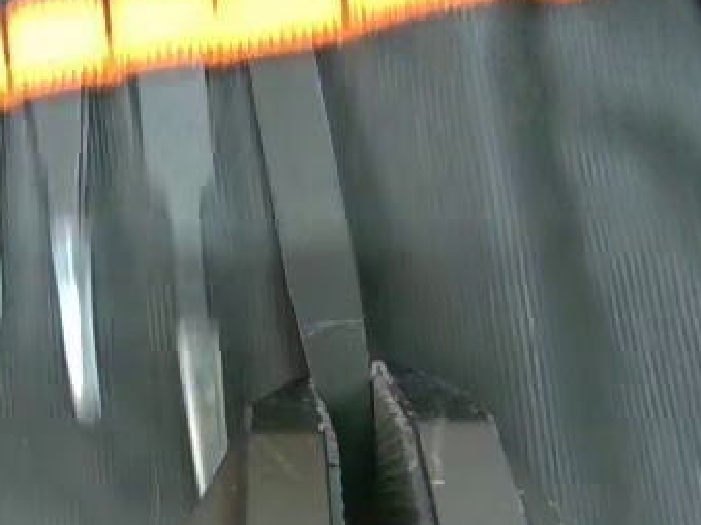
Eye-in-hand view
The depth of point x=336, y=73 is 11.1 centimetres.
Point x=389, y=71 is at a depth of 10.9 centimetres.
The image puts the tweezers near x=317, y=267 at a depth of 10.3 centimetres.
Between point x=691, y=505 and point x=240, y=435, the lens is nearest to point x=240, y=435.
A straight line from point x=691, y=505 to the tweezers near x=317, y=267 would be 5.4 centimetres long.
